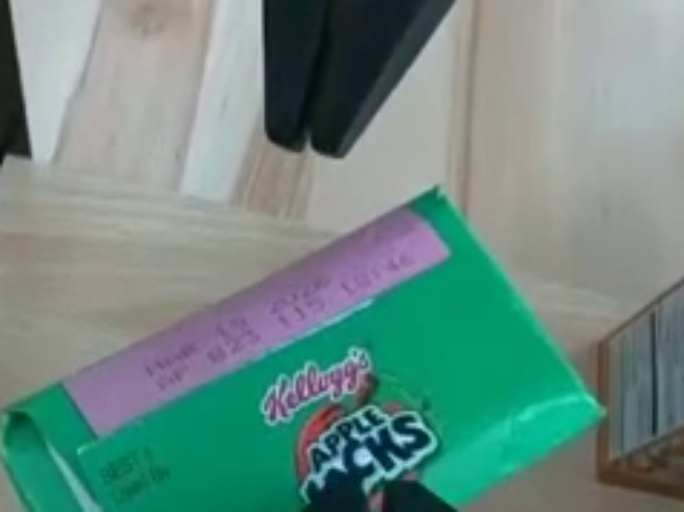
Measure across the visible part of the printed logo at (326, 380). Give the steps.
Actual size ≈ 1.4 cm
Edges: (262, 405), (370, 364)
Size in the image = √((370 − 262)² + (405 − 364)²) = 116 px
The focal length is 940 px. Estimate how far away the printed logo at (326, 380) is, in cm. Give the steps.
Distance from the camera = focal length × actual size ÷ size in the image = 940 × 1.4 ÷ 116 = 11.3 cm
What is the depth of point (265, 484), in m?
0.11
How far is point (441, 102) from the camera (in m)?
0.35
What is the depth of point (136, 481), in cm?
10.8
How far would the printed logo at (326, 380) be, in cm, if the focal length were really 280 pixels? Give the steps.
Distance from the camera = focal length × actual size ÷ size in the image = 280 × 1.4 ÷ 116 = 3.4 cm
